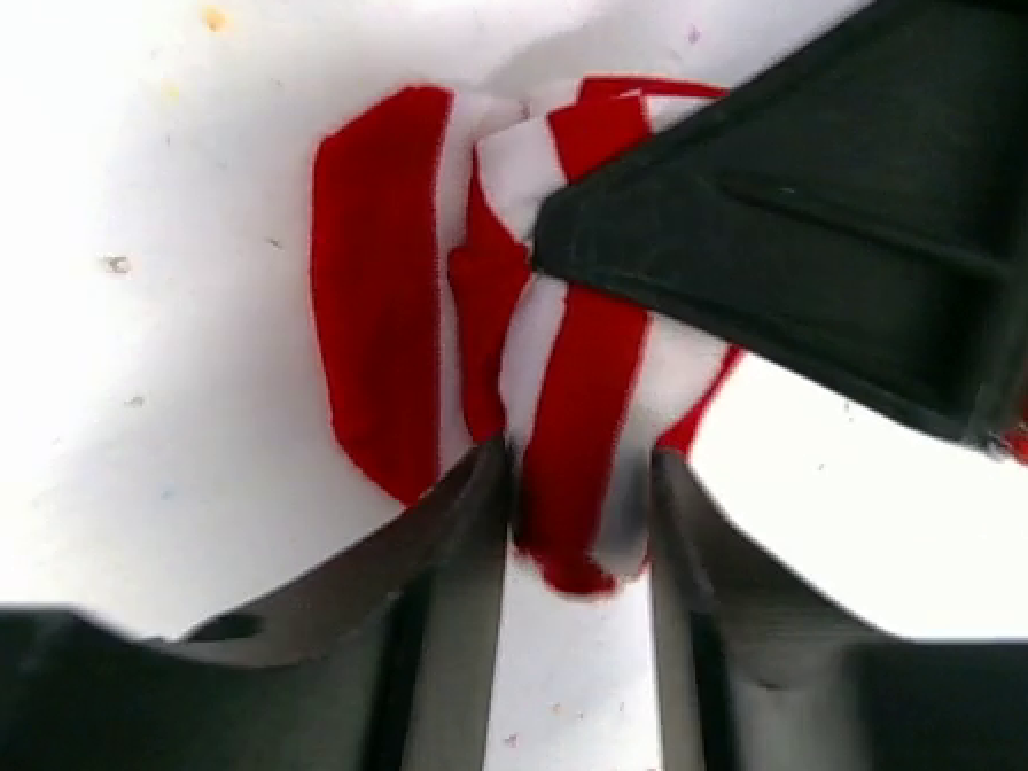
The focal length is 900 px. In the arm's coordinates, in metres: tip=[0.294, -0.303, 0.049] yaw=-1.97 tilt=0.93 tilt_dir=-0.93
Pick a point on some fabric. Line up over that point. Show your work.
Fabric: pixel (453, 347)
Spot straight below the gripper: (570, 462)
Error right in the picture ≈ -0.008 m
Error up in the picture ≈ 0.017 m
Picture right, in the arm's axes = (cos(yaw), sin(yaw)) = (cos(-1.97), sin(-1.97)) = (-0.389, -0.921)
Picture up, in the arm's axes = (-sin(yaw), cos(yaw)) = (0.921, -0.389)
Move = error right * picture right + error up * picture up = -0.008 * (-0.389, -0.921) + 0.017 * (0.921, -0.389) = (0.019, 0.001) m
New position = tip + move = (0.294, -0.303) + (0.019, 0.001) = (0.313, -0.302) m
Length of the move = sqrt(0.019^2 + 0.001^2) = 0.019 m
Lined up already (within 0.02 m)? 0.019 < 0.02, so yes
